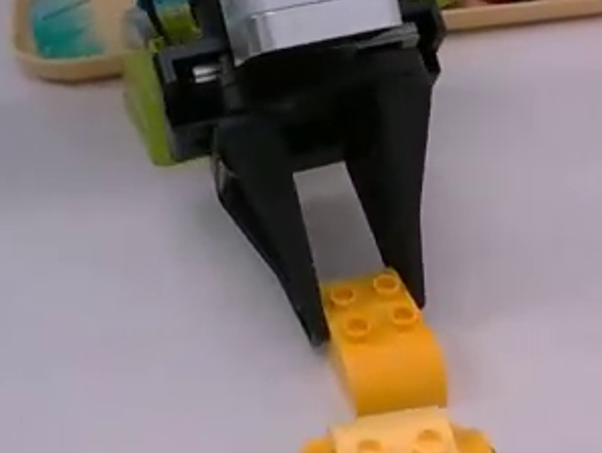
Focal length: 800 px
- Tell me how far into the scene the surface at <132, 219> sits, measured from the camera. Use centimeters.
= 35.0
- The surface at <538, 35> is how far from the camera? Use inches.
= 18.5
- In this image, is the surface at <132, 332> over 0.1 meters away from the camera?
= yes
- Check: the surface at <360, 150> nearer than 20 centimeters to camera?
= no
